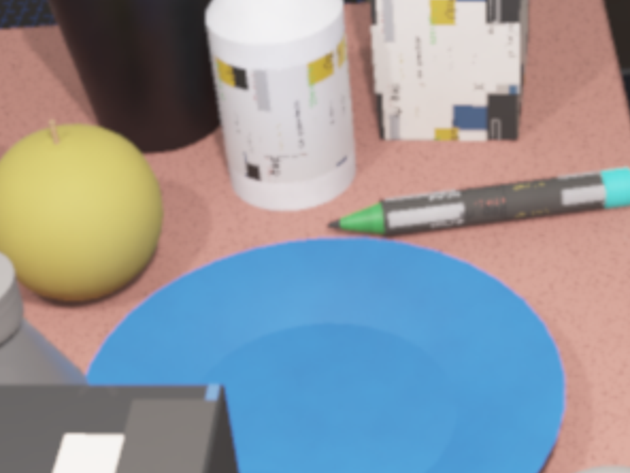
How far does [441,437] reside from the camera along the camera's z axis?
52.6 centimetres

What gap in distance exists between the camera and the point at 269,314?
58.6 centimetres

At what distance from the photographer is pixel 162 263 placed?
2.075 ft

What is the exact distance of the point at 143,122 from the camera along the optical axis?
689 millimetres

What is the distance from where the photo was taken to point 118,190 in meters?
0.579

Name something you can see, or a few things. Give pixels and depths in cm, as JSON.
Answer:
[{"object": "plate", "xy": [356, 393], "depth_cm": 54.9}]

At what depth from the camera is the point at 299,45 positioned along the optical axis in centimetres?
60.7

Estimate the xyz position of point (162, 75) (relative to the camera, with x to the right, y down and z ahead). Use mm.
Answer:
(-71, -75, 671)

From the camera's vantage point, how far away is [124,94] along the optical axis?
2.226 feet

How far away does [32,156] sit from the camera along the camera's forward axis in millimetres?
583
